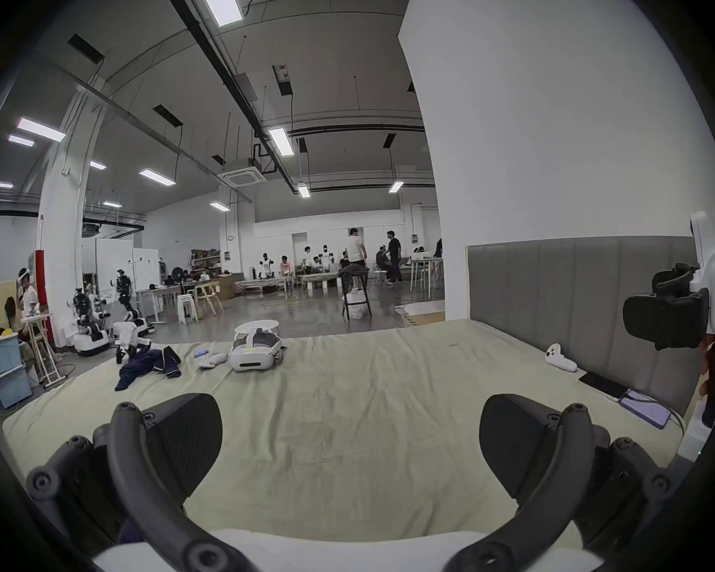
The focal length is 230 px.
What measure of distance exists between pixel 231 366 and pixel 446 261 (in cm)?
143.3

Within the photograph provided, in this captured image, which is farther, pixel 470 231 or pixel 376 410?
pixel 470 231

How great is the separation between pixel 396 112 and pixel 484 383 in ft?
20.500

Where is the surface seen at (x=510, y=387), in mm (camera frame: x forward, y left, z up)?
(468, -397, -259)

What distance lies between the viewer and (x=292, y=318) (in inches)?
141.59

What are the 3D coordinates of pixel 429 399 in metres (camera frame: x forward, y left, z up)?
(0.493, -0.174, -0.273)

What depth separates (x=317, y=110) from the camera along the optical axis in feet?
15.076

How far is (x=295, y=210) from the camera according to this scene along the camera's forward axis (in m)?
7.195

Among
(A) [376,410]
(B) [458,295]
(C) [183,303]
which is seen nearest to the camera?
(A) [376,410]

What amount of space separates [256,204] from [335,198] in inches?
107.44

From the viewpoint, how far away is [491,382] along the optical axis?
510 millimetres

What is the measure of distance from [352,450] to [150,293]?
17.423ft

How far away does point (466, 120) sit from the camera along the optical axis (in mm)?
934

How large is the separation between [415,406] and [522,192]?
33.66 inches

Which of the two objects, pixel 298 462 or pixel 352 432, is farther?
pixel 352 432

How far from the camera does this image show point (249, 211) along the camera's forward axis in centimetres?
704.6

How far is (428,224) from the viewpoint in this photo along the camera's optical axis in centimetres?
732.2

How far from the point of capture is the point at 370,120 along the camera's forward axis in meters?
4.598

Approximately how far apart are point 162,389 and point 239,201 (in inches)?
318.94

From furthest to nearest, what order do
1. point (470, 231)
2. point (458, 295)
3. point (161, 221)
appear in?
point (161, 221) → point (458, 295) → point (470, 231)

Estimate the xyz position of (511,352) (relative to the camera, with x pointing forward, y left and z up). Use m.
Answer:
(0.648, -0.528, -0.226)

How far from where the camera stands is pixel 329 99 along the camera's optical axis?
4.363 metres

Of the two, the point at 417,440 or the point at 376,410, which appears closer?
the point at 417,440
